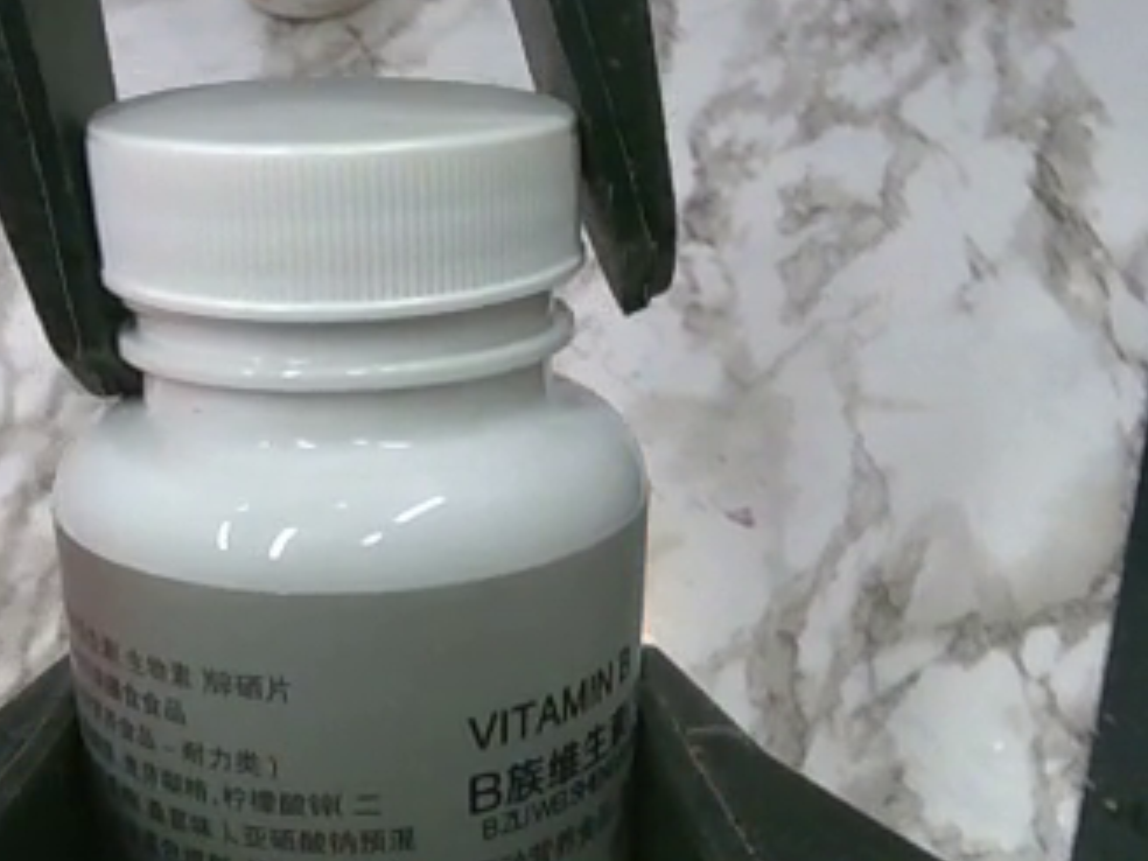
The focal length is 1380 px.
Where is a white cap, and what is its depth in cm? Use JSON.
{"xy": [274, 197], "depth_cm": 9.4}
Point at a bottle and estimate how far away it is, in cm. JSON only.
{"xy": [351, 547], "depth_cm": 9.7}
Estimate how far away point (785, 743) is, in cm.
38.1
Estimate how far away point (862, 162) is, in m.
0.500
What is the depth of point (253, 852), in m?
0.104
